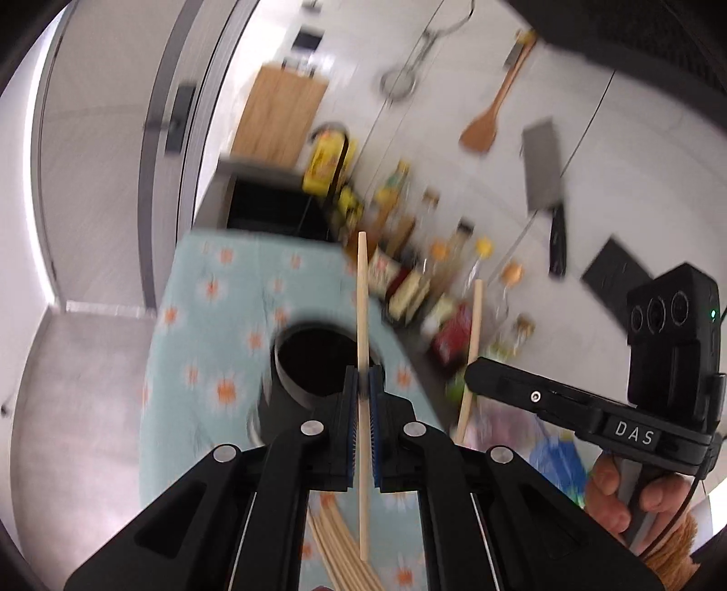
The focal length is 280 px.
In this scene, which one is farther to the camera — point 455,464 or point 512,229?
point 512,229

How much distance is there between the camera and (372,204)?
0.705 meters

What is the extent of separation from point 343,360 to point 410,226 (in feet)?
1.112

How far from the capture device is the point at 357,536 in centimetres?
24.9

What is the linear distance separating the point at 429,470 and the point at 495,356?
1.325 feet

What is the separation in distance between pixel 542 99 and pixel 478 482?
625 mm

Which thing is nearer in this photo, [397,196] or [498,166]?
[498,166]

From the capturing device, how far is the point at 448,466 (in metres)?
0.062

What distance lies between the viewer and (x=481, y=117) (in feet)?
1.606

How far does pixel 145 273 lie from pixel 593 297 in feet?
5.139

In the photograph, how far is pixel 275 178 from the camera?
92.0 cm

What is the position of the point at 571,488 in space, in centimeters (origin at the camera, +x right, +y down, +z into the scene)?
(28.9, 26.0, 24.9)

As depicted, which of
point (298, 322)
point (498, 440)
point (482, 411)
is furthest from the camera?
point (482, 411)

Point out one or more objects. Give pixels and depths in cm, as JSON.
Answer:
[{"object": "pale wooden chopstick", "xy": [362, 296], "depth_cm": 13.0}, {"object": "strainer", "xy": [400, 82], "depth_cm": 71.3}, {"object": "flowered teal cloth", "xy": [205, 318], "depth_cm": 39.3}, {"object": "wooden spatula", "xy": [482, 127], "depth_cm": 49.1}, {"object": "cleaver", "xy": [543, 168], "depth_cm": 37.4}, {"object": "black cylindrical holder", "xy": [282, 387], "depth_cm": 20.6}]

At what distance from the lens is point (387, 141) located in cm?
84.2

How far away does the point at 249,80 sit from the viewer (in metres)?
0.664

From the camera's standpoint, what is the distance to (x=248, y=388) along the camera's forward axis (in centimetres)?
34.7

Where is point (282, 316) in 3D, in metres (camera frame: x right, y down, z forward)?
(-0.143, 0.020, 0.471)
